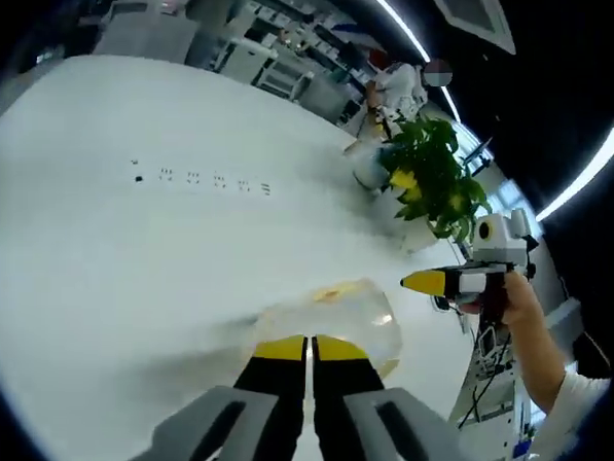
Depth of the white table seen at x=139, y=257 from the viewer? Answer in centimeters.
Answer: The depth is 17.8 cm.
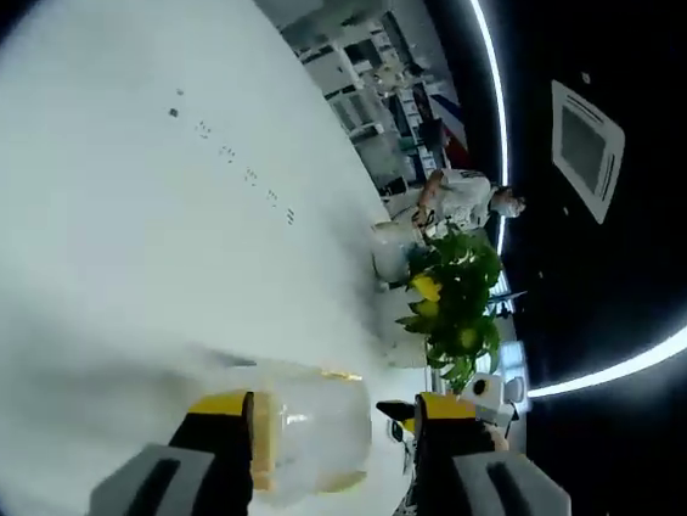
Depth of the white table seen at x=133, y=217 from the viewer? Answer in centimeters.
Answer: The depth is 13.6 cm.
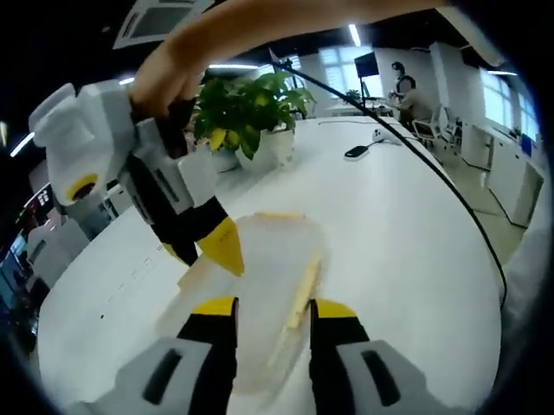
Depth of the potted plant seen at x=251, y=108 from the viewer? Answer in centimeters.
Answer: The depth is 39.6 cm.
